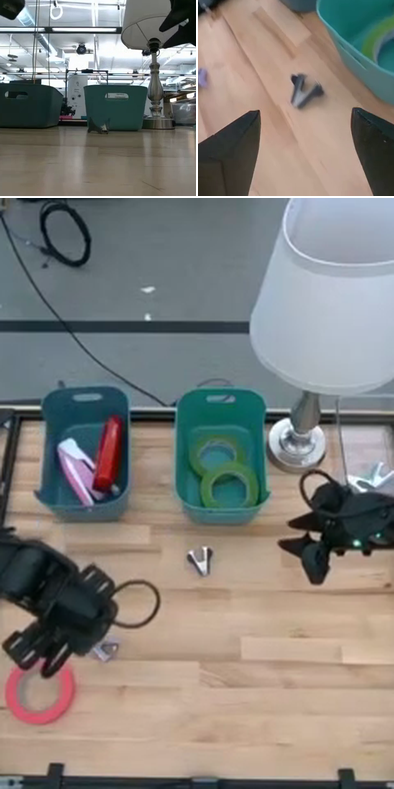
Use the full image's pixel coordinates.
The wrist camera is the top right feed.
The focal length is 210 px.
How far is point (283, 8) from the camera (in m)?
0.485
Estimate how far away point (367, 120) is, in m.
0.088
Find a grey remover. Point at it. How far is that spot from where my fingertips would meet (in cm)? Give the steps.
Where the fingertips would meet: at (308, 116), depth ≈ 10.9 cm
Grey remover: at (300, 95), depth ≈ 34.3 cm
Forward = object depth − fingertip depth = 34.3 − 10.9 = 23.4 cm
Right of the fingertips ≈ 1.0 cm
Down from the fingertips ≈ 0.5 cm
Straight-line distance = √(forward² + right² + down²) = √(23.4² + 1.0² + 0.5²) = 23.4 cm
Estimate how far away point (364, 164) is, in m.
0.091
